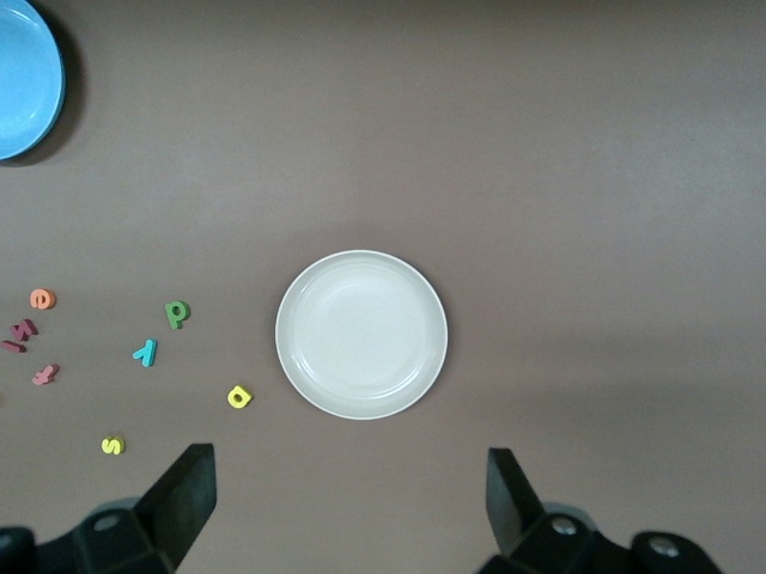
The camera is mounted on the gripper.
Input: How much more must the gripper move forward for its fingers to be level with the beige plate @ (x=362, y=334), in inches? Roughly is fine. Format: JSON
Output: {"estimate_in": 15}
